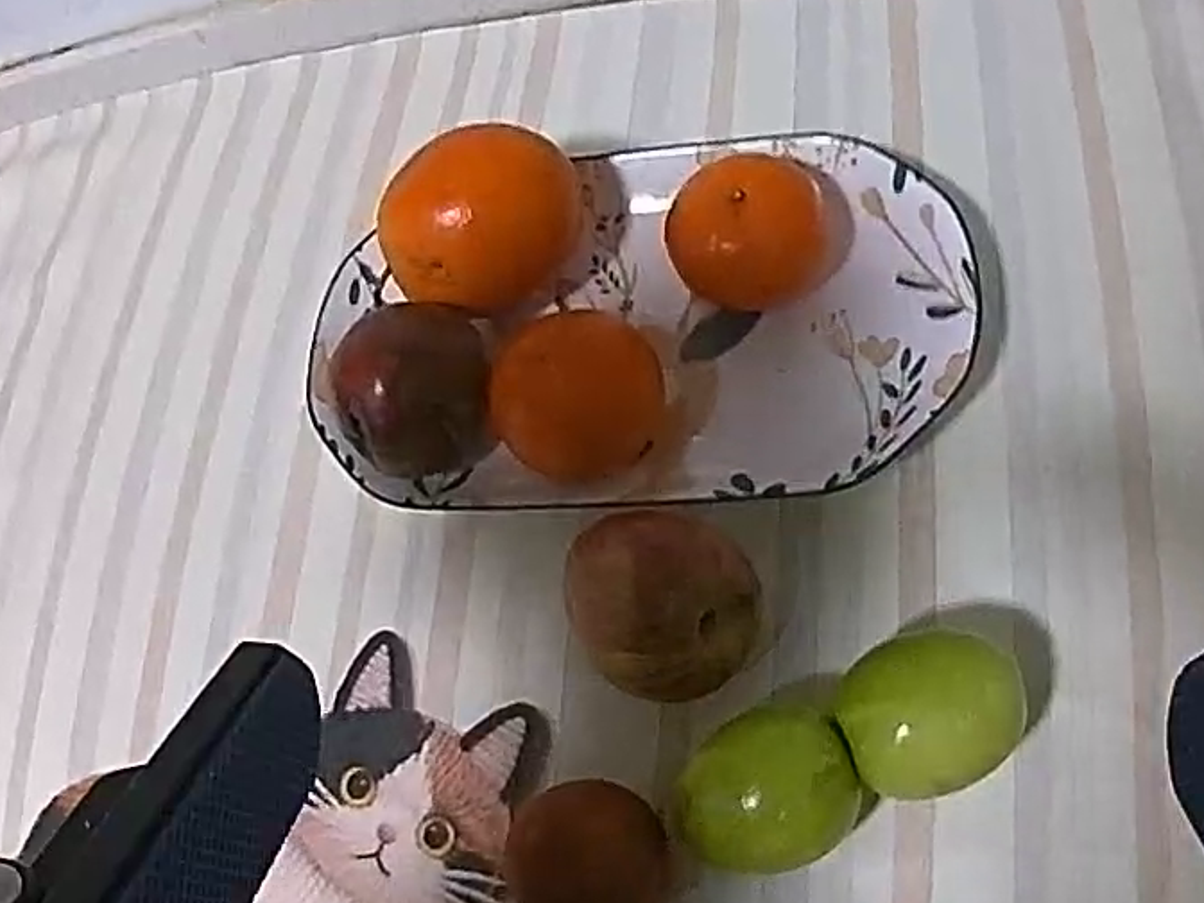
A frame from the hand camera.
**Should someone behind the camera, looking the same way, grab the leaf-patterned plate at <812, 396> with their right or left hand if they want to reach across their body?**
Left

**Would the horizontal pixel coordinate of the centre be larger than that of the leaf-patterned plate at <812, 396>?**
No

